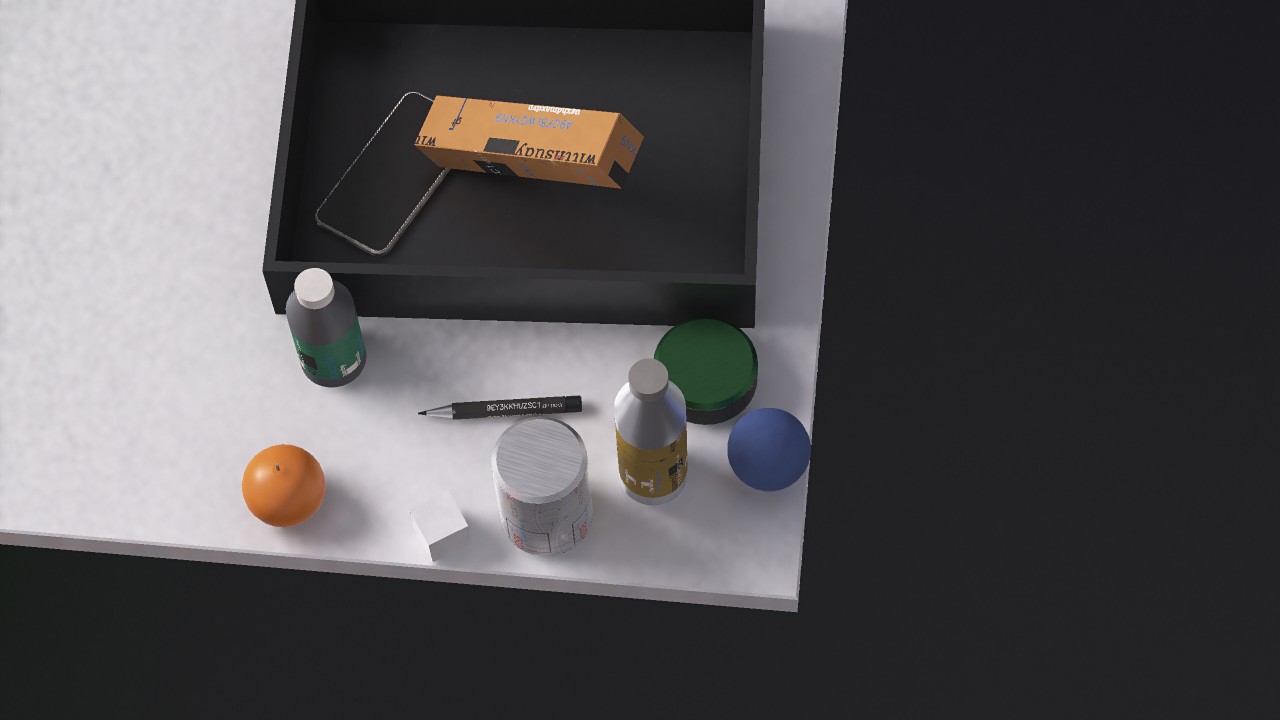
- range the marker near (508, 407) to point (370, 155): 0.27 meters
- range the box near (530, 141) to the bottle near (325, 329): 0.23 meters
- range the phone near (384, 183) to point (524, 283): 0.19 meters
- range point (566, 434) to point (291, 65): 0.44 meters
